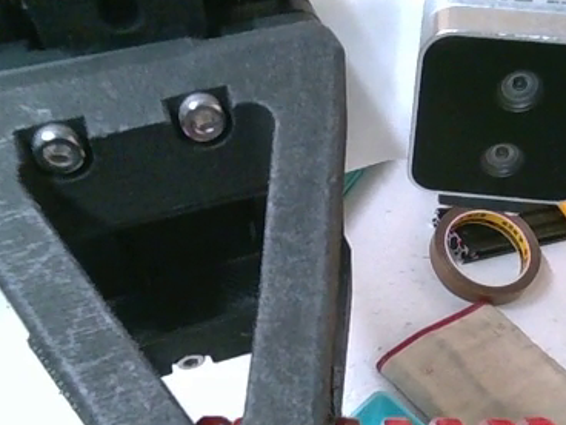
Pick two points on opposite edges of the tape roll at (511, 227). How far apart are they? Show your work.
Real size ≈ 10.0 cm
Edges: (431, 249), (539, 263)
Size in pixels = √((539 - 431)² + (263 - 249)²) = 109 px
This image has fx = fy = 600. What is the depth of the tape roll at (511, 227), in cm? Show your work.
Distance from the camera = focal length · real size / size in pixels = 600 · 10.0 / 109 = 55.0 cm
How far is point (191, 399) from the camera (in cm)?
41.2
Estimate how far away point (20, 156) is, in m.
0.087
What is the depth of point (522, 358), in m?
0.481
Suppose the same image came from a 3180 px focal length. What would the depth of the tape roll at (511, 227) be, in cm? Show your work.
Distance from the camera = focal length · real size / size in pixels = 3180 · 10.0 / 109 = 291.7 cm
